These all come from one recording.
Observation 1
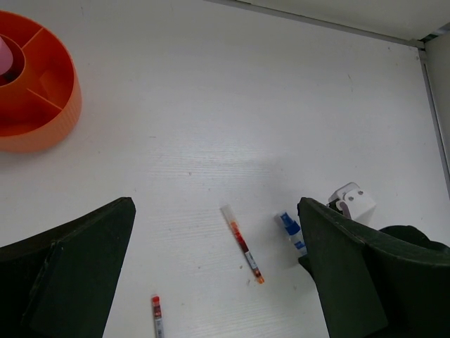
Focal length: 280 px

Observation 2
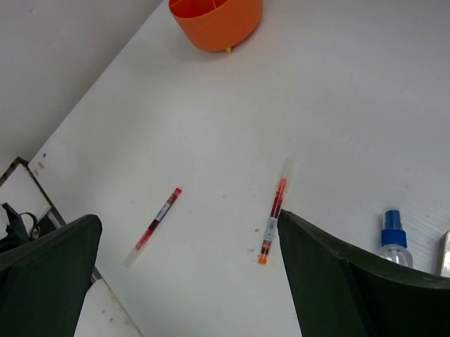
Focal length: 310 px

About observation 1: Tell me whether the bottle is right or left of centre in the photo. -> right
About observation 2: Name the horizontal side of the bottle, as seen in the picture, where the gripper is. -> left
